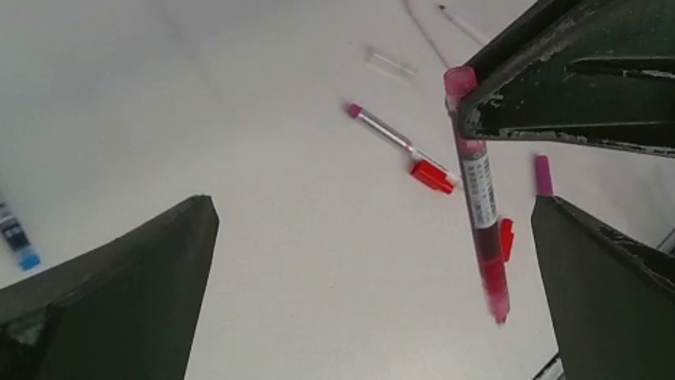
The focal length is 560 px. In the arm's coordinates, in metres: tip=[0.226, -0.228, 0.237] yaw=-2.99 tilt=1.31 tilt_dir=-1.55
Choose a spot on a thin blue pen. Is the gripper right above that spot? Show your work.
Thin blue pen: at (10, 229)
Where the gripper would land: (212, 303)
Offset right in the image ≈ -0.110 m
Offset up in the image ≈ 0.032 m
Image right, in the arm's axes = (cos(yaw), sin(yaw)) = (cos(-2.99), sin(-2.99)) = (-0.989, -0.151)
Image up, in the arm's axes = (-sin(yaw), cos(yaw)) = (0.151, -0.989)
Move = offset right × image right + offset up × image up = -0.110 × (-0.989, -0.151) + 0.032 × (0.151, -0.989) = (0.114, -0.015) m
Target = tip + move = (0.226, -0.228) + (0.114, -0.015) = (0.340, -0.243) m
Length of the move = √(0.114² + (-0.015)²) = 0.115 m
Lined up (within 0.02 m)? 0.115 ≥ 0.02, so no
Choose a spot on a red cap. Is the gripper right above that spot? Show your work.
Red cap: at (423, 172)
Where the gripper would land: (212, 303)
Offset right in the image ≈ 0.144 m
Offset up in the image ≈ 0.100 m
Image right, in the arm's axes = (cos(yaw), sin(yaw)) = (cos(-2.99), sin(-2.99)) = (-0.989, -0.151)
Image up, in the arm's axes = (-sin(yaw), cos(yaw)) = (0.151, -0.989)
Move = offset right × image right + offset up × image up = 0.144 × (-0.989, -0.151) + 0.100 × (0.151, -0.989) = (-0.127, -0.121) m
Target = tip + move = (0.226, -0.228) + (-0.127, -0.121) = (0.099, -0.349) m
Length of the move = √((-0.127)² + (-0.121)²) = 0.175 m
Lined up (within 0.02 m)? 0.175 ≥ 0.02, so no
